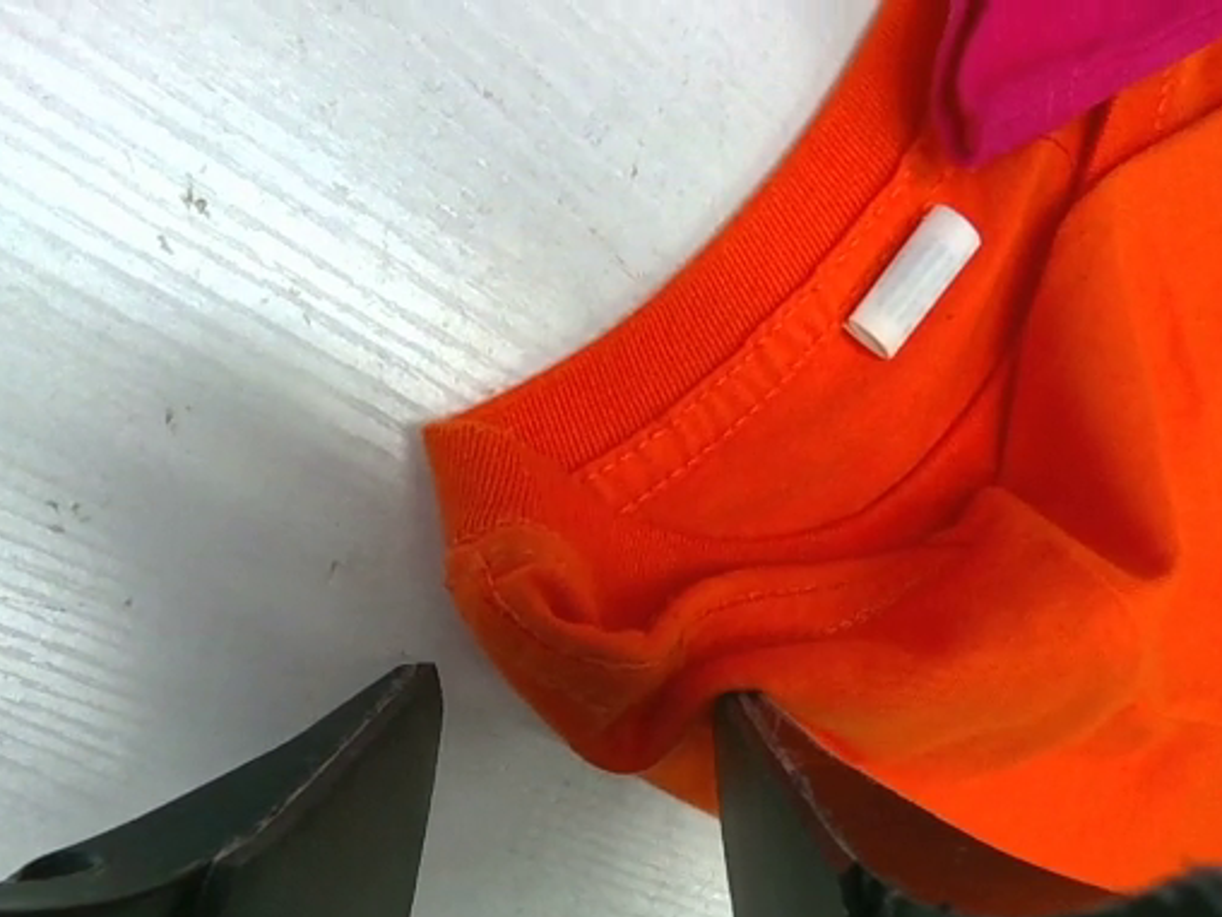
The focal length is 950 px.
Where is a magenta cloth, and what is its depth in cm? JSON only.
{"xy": [1023, 66], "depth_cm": 15.4}
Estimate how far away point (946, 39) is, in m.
0.152
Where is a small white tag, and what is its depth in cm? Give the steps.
Pixel: (941, 241)
Edges: (865, 346), (963, 218)
Span in pixels = sqrt((963 - 865)^2 + (346 - 218)^2) = 161 px
Actual span ≈ 2.7 cm
Distance = focal length * actual span / span in pixels = 950 * 2.7 / 161 = 15.9 cm
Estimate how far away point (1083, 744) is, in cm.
19.3
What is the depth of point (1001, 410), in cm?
17.6
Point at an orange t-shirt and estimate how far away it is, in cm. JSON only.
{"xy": [1045, 559], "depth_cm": 16.6}
